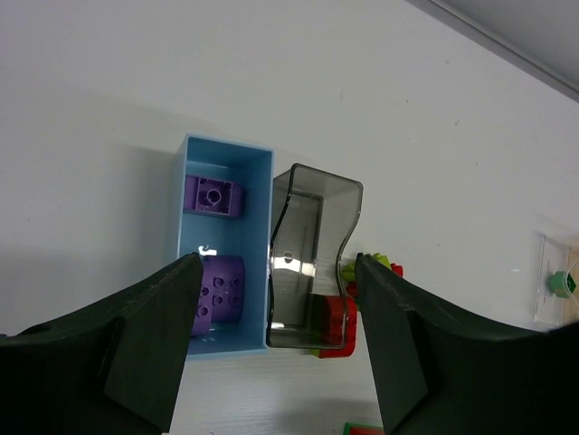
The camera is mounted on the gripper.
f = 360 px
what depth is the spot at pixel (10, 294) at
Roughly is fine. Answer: ~27cm
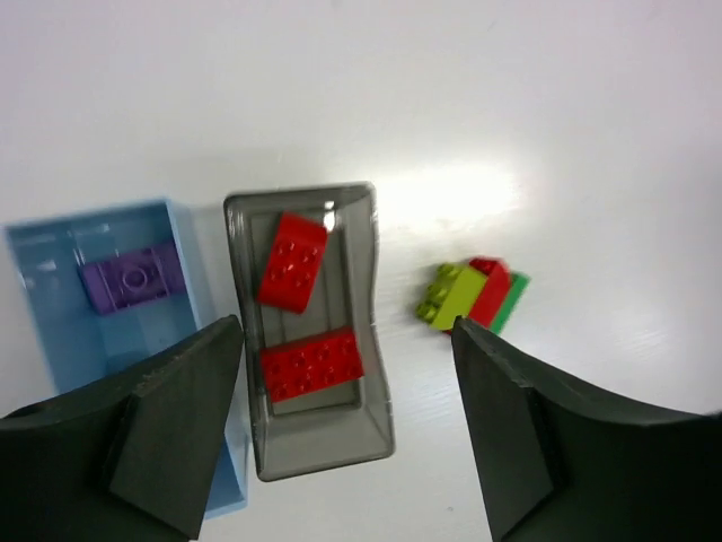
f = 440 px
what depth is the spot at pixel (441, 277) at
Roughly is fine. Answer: ~31cm
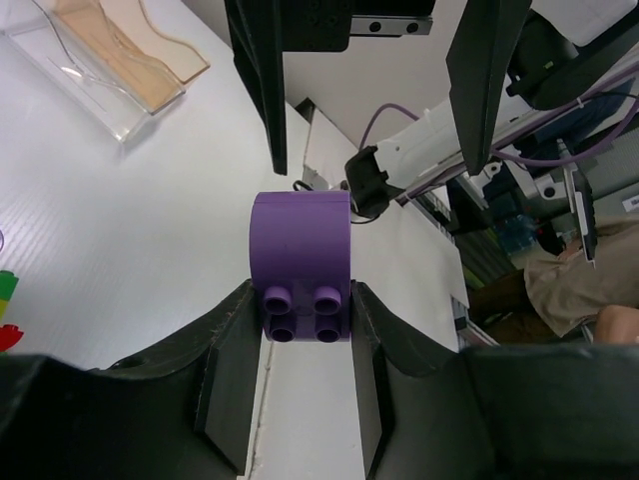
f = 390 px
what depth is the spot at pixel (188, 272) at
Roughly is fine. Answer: ~44cm
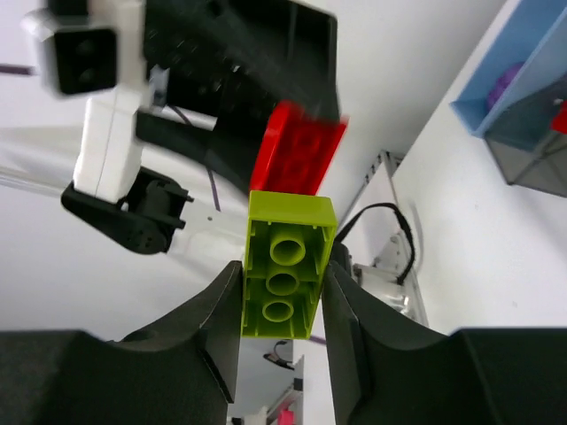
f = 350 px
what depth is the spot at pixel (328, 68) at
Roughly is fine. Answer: ~17cm
